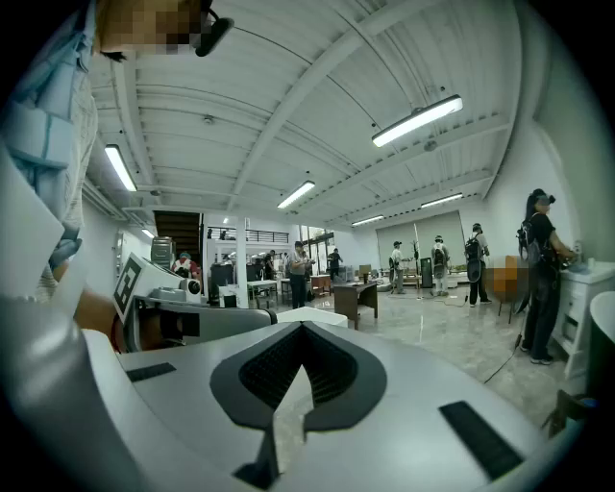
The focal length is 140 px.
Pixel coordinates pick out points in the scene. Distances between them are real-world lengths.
distance point 411,226 to point 221,195 - 6.4 m
far object point 383,208 vs point 366,254 - point 366,254
depth order point 411,226 vs point 172,257 - farther - point 411,226
point 221,195 or point 422,233 farther away - point 422,233
estimated depth of point 217,274 - 3.5 m
true distance point 366,254 to point 217,274 - 5.4 m
point 172,257 to point 422,233 dist - 8.0 m
